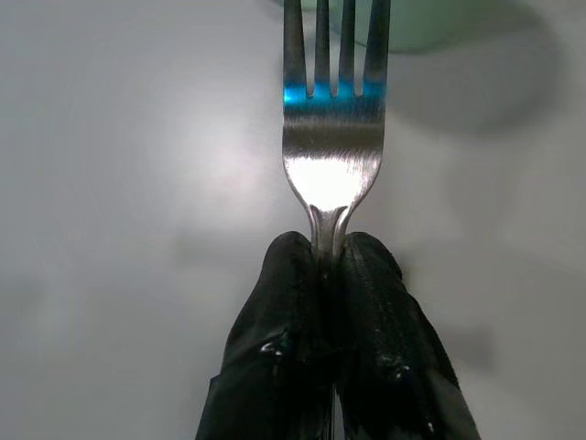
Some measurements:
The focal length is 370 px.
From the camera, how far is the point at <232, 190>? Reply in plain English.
The point at <232, 190> has a depth from the camera of 0.151 m.
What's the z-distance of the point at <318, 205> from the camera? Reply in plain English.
The point at <318, 205> sits 0.096 m from the camera.
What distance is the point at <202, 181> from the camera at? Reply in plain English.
The point at <202, 181> sits 0.154 m from the camera.
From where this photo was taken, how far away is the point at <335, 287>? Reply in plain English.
The range from the camera to the point at <335, 287> is 0.088 m.
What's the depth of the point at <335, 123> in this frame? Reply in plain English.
From the look of it, the point at <335, 123> is 0.101 m from the camera.
